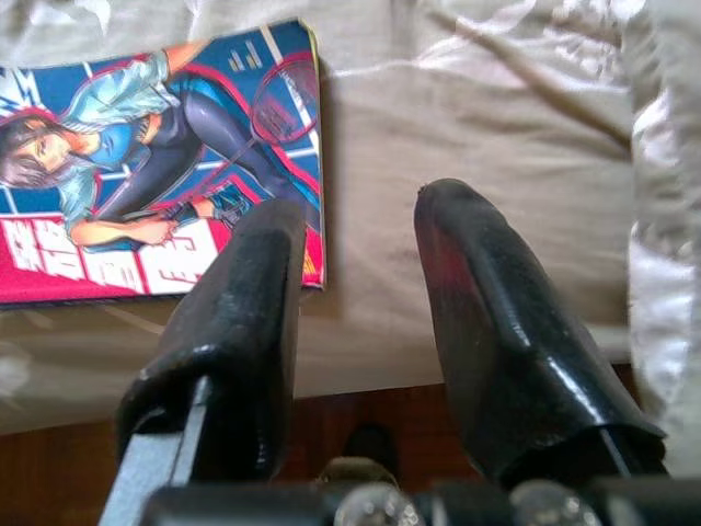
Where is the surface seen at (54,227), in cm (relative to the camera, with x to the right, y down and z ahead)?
(-17.0, -1.9, 25.4)

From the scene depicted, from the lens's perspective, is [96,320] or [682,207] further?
[96,320]

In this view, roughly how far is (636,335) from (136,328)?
0.265m

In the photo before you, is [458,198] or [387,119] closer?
[458,198]

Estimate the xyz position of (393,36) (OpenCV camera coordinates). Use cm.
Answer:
(2.8, -13.3, 25.8)

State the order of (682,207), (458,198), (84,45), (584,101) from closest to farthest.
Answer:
1. (458,198)
2. (682,207)
3. (584,101)
4. (84,45)

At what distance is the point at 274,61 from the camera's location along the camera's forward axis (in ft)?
0.838

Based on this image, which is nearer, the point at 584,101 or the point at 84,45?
the point at 584,101

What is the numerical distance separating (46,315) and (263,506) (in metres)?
0.259

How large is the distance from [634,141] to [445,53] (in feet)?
0.366

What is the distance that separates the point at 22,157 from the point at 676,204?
356 millimetres

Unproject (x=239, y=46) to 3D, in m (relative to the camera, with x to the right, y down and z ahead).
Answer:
(-0.064, -0.128, 0.260)

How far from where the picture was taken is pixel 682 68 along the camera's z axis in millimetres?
187

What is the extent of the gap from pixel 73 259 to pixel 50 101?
0.105 m

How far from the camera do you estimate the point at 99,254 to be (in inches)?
9.71

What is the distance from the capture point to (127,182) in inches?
9.98

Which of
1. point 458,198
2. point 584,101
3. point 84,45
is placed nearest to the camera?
point 458,198

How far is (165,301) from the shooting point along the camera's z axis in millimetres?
243

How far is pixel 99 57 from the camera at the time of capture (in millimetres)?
277

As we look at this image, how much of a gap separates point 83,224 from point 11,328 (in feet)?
0.242

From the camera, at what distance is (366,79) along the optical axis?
0.254 m

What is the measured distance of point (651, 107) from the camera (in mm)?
201

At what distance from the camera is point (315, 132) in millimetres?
244
